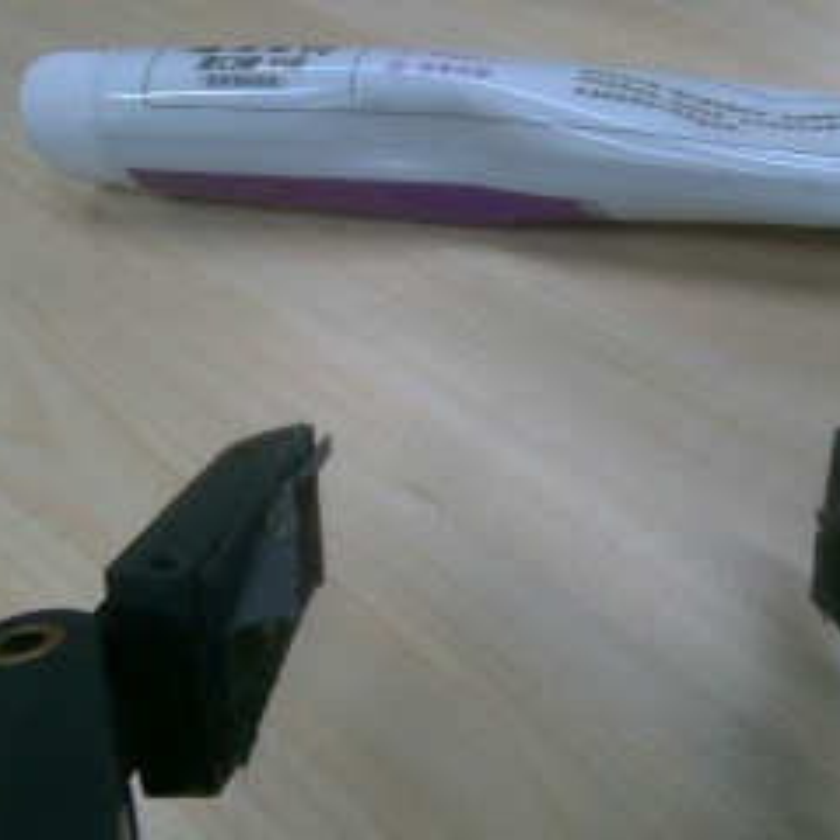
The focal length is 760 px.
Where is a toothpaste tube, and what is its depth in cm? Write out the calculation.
Pixel: (414, 134)
Opposite edges: (536, 222), (548, 65)
Span in the image = sqrt((548 - 536)^2 + (222 - 65)^2) = 157 px
Actual span ≈ 2.9 cm
Depth = focal length * actual span / span in the image = 760 * 2.9 / 157 = 14.0 cm
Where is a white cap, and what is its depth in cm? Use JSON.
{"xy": [61, 82], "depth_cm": 15.8}
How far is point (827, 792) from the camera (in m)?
0.10
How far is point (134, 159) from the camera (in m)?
0.16
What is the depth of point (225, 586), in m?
0.07
